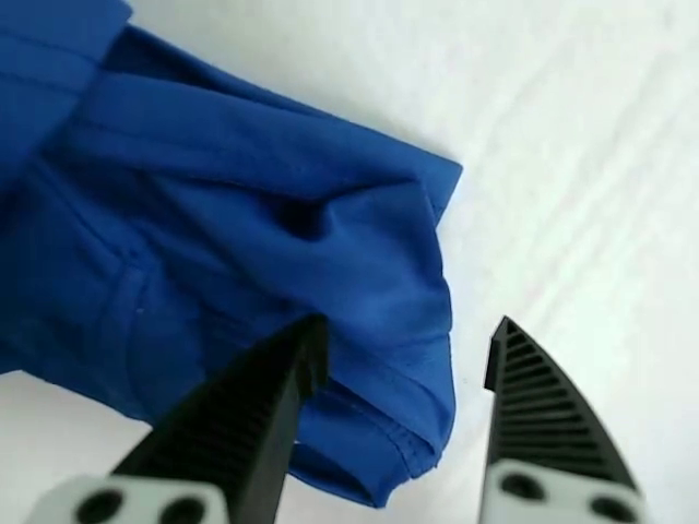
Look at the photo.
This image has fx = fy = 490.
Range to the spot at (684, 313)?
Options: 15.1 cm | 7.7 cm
15.1 cm
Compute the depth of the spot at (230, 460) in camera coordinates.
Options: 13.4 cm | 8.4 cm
8.4 cm
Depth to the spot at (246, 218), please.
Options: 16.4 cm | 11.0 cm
11.0 cm
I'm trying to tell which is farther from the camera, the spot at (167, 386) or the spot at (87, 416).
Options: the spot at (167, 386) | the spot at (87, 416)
the spot at (87, 416)
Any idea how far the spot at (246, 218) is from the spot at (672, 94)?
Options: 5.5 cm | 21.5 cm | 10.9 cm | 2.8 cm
10.9 cm
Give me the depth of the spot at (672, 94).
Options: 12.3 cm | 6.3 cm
12.3 cm
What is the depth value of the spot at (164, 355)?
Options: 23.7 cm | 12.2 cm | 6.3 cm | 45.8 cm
12.2 cm
